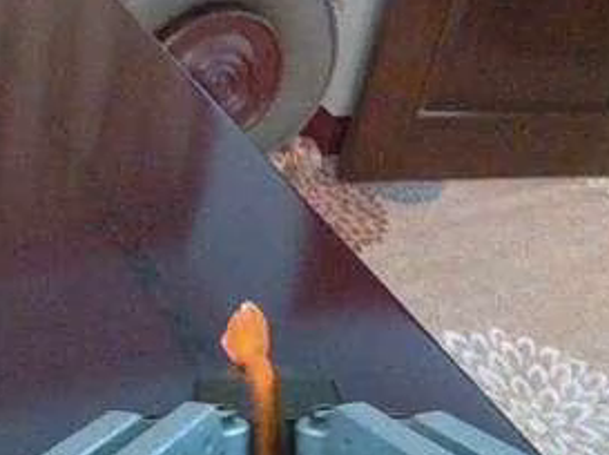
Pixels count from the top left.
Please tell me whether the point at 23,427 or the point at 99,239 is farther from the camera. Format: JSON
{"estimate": "point at 99,239"}
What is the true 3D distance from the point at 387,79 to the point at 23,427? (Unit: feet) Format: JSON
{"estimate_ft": 5.4}
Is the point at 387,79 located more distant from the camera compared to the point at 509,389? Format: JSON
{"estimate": true}
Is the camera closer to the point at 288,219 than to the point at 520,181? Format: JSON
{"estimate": true}
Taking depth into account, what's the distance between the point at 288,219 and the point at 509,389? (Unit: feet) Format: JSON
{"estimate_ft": 4.2}
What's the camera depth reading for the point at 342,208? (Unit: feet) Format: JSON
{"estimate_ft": 6.0}
